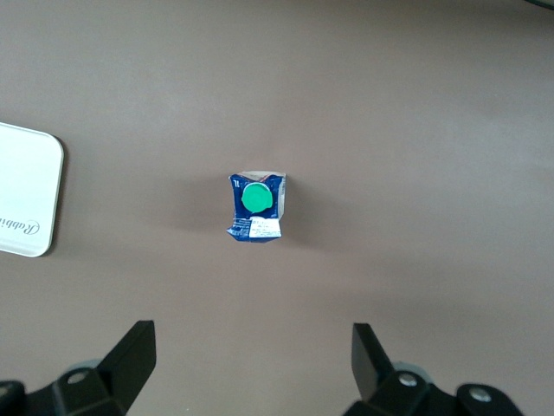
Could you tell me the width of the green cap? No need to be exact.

~3 centimetres

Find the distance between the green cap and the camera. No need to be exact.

~38 centimetres

